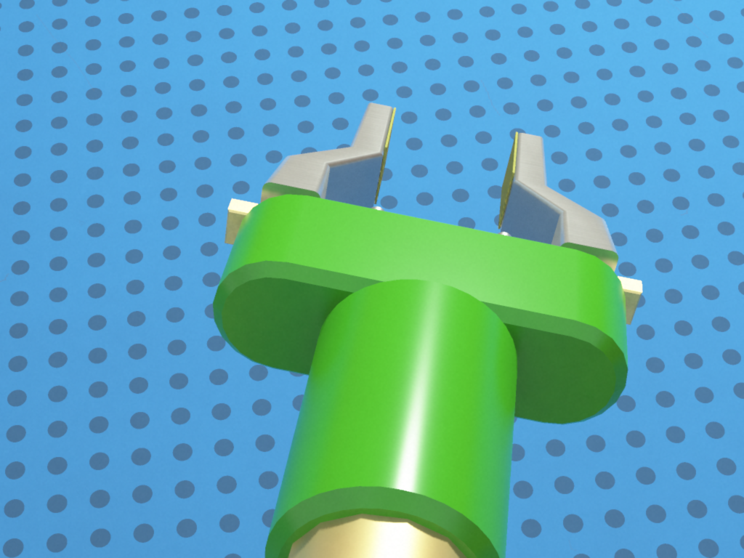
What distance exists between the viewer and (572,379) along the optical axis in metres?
0.330

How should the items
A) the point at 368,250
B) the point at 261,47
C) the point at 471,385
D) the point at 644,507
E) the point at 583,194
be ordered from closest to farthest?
the point at 471,385, the point at 368,250, the point at 644,507, the point at 583,194, the point at 261,47

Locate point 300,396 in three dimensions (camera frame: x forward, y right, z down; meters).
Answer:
(0.689, -0.037, 0.061)

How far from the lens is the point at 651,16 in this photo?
85.0 cm

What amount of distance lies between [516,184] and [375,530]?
0.151m

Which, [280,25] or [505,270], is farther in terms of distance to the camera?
[280,25]

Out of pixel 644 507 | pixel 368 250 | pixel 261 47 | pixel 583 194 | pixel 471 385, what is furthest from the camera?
pixel 261 47

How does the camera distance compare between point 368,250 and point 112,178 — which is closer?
point 368,250

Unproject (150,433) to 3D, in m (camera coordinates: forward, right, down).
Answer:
(0.676, -0.112, 0.078)

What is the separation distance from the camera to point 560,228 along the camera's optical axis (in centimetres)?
36.4

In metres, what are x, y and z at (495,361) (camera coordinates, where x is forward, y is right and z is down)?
(0.305, 0.028, 0.019)

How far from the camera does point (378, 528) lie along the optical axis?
0.258m

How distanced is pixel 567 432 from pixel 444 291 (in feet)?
1.258

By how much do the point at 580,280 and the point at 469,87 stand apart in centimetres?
49.1

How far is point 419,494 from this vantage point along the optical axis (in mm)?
260

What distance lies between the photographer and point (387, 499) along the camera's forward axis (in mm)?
259

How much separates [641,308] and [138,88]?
1.077ft

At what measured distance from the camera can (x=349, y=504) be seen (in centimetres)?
26.1

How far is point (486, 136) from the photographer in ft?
2.594

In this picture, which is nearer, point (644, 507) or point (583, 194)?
point (644, 507)

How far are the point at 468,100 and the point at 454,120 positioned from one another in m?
0.019

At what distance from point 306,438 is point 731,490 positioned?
0.429 meters

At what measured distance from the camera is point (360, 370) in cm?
29.0
